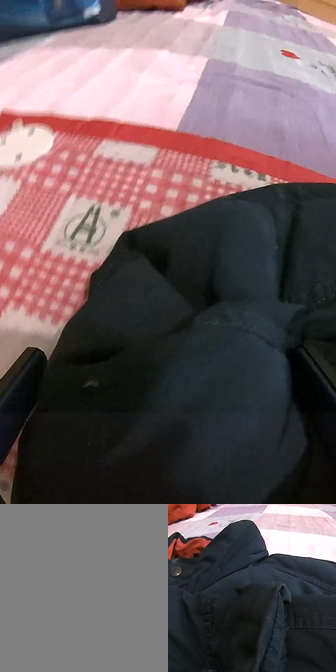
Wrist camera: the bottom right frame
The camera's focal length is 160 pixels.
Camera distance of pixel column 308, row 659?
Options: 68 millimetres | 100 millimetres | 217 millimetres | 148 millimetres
100 millimetres
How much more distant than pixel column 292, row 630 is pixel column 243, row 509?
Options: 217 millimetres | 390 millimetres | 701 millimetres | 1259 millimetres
701 millimetres
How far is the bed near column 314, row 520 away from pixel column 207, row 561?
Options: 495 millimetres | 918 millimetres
495 millimetres
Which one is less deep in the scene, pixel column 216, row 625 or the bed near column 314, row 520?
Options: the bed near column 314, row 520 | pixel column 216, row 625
pixel column 216, row 625
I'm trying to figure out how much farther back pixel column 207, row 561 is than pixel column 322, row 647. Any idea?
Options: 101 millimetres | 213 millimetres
101 millimetres
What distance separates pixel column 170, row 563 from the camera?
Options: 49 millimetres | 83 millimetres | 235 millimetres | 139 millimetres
235 millimetres
